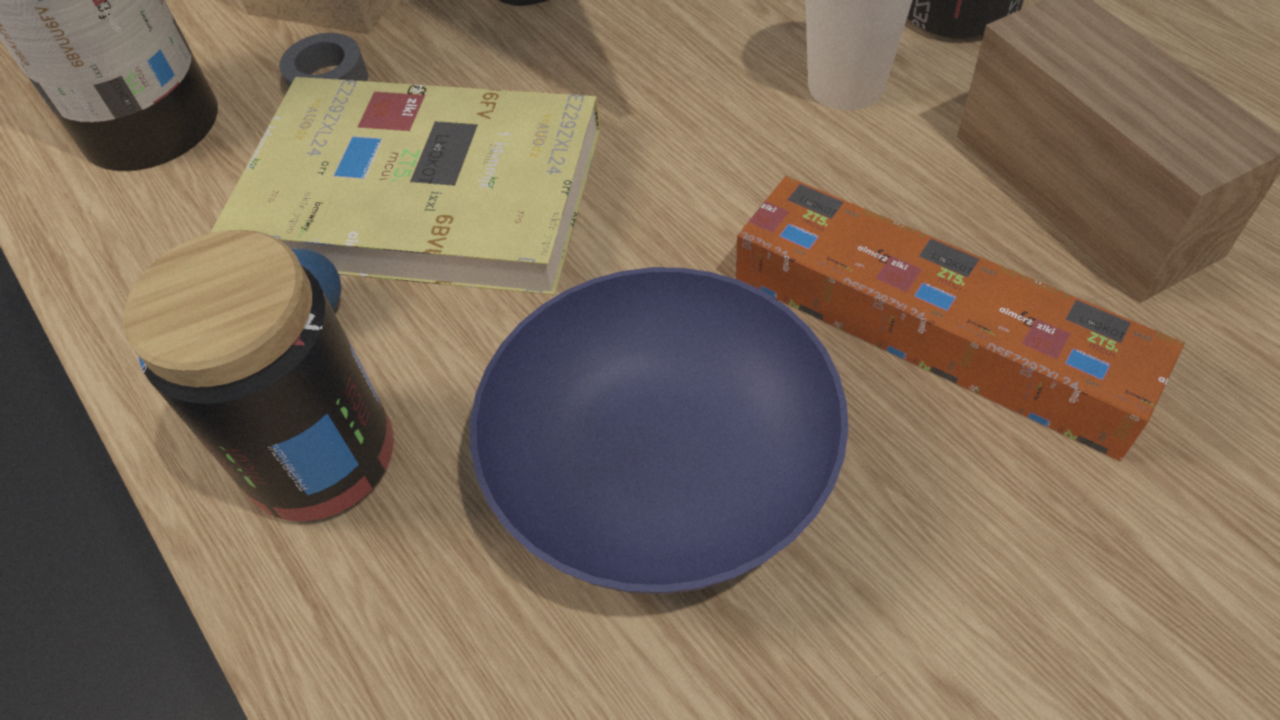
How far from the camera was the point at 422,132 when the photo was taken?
0.571 m

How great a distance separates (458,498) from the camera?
0.464m

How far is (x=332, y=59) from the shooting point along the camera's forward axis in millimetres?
648

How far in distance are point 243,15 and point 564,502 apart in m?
0.458

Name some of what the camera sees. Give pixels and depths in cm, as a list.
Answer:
- jar (261, 372): 37.3 cm
- bowl (659, 430): 47.3 cm

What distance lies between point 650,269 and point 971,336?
153 mm

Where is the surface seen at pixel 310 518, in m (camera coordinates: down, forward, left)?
(0.073, 0.454, 0.151)

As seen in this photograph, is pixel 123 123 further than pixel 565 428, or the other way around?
pixel 123 123

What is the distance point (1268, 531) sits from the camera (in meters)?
0.429

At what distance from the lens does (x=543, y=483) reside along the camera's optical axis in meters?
0.453

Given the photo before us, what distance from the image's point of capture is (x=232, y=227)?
53.7 centimetres

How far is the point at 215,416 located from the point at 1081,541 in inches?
14.34

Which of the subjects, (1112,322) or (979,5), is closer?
(1112,322)

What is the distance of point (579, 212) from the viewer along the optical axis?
0.563m

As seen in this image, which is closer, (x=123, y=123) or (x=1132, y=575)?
(x=1132, y=575)

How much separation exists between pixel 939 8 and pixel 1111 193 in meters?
0.188

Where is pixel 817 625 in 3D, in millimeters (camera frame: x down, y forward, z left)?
(112, 418, -75)

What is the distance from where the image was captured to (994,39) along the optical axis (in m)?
0.514
